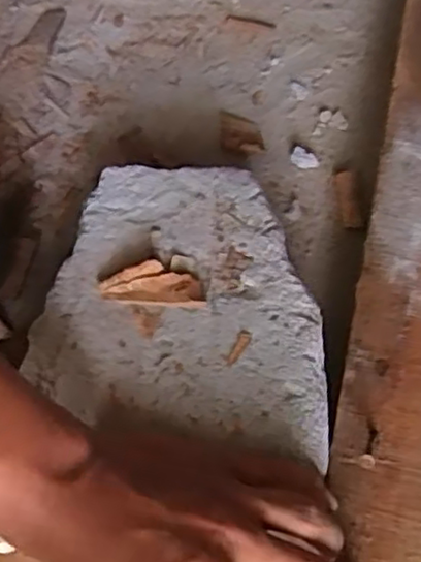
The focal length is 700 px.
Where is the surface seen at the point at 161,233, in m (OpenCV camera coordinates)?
(-0.029, -0.028, 0.417)

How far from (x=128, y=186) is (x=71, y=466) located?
17.7cm

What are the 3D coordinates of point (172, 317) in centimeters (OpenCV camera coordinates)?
(-2.1, 2.0, 39.9)

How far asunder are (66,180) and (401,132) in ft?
0.790

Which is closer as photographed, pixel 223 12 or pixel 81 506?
pixel 81 506

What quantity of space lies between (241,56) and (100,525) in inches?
14.38

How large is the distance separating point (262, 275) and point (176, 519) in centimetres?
14.5

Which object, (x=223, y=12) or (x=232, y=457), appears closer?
(x=232, y=457)

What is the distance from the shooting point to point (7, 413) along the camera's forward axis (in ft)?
1.027

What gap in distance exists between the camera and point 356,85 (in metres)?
0.520

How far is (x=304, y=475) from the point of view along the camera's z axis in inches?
13.95

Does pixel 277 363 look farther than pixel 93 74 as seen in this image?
No

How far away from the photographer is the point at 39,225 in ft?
1.642

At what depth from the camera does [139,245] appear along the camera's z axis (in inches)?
16.37

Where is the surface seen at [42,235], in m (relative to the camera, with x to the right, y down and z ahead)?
(-0.116, -0.033, 0.497)

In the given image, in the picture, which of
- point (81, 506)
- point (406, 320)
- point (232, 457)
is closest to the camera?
point (81, 506)

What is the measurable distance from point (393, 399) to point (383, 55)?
0.281m

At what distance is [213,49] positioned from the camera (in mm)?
545

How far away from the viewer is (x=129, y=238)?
16.48 inches

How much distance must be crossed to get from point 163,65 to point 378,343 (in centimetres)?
27.9

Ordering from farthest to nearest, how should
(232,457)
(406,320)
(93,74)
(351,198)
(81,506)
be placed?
(93,74), (351,198), (406,320), (232,457), (81,506)

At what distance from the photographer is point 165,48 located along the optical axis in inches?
21.46

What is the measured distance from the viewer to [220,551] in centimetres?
31.1
